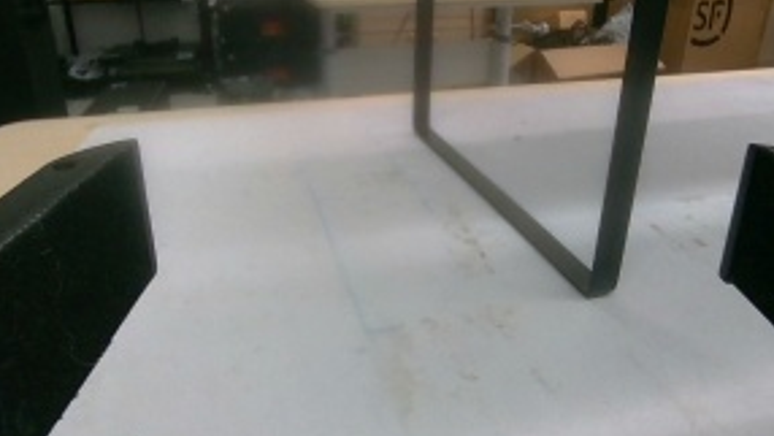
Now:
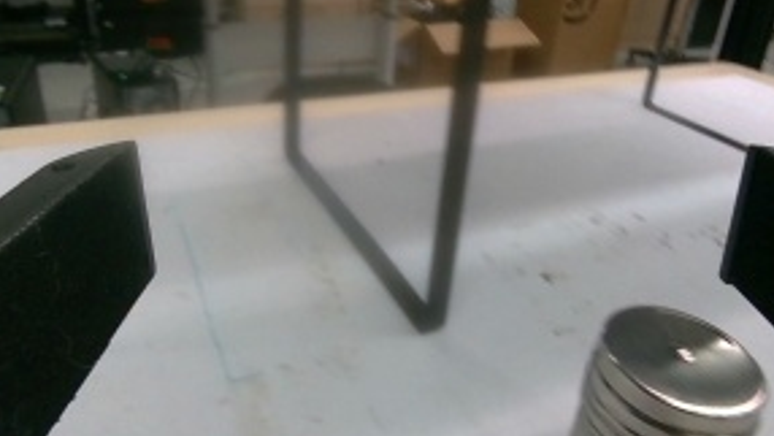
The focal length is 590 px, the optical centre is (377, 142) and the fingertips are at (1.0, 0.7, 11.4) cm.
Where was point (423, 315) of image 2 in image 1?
[587, 279]
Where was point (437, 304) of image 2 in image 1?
[606, 269]
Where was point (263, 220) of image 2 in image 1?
[395, 185]
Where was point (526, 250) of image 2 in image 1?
[701, 222]
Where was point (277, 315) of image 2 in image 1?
[416, 271]
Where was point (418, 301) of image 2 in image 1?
[579, 265]
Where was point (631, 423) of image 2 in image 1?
out of view
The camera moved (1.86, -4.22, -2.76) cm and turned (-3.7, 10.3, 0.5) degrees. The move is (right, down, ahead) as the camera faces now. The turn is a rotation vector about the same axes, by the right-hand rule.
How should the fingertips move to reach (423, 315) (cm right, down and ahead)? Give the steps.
Same point in image 1: (587, 279)
Lens distortion: small
Corrected for the turn = (587, 279) rotated by (3.7, -10.3, -0.5) degrees = (473, 233)
Disparity in y = 233 − 315 = -82 px
Pixels from centre = 233 − 142 = 91 px
Depth = (focal length × move down − pixels from centre × move ahead) ÷ disparity = (590 × (-4.22) − 91 × (-2.76)) ÷ (-82) = (-2489.8 − (-251.16)) ÷ (-82) = -2238.64 ÷ (-82) = 27.3 cm
Right of the camera = (x − centre x) × depth ÷ focal length = (423 − 377) × 27.3 ÷ 590 = 2.1 cm
Down from the camera = (y − centre y) × depth ÷ focal length = (315 − 142) × 27.3 ÷ 590 = 8.0 cm
From the fingertips = (right, down, depth) − fingertips = (2.1, 8.0, 27.3) − (1.0, 0.7, 11.4) = (1.1, 7.3, 15.9) cm
Would closing now pinch that exact spot? no
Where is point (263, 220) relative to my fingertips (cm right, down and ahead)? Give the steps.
Same point in image 1: (395, 185)
Lens distortion: small
Corrected for the turn = (395, 185) rotated by (3.7, -10.3, -0.5) degrees = (289, 147)
Disparity in y = 147 − 220 = -73 px
Pixels from centre = 147 − 142 = 5 px
Depth = (focal length × move down − pixels from centre × move ahead) ÷ disparity = (590 × (-4.22) − 5 × (-2.76)) ÷ (-73) = (-2489.8 − (-13.8)) ÷ (-73) = -2476 ÷ (-73) = 33.9 cm
Right of the camera = (x − centre x) × depth ÷ focal length = (263 − 377) × 33.9 ÷ 590 = -6.6 cm
Down from the camera = (y − centre y) × depth ÷ focal length = (220 − 142) × 33.9 ÷ 590 = 4.5 cm
From the fingertips = (right, down, depth) − fingertips = (-6.6, 4.5, 33.9) − (1.0, 0.7, 11.4) = (-7.6, 3.8, 22.5) cm
Would closing now pinch that exact spot? no
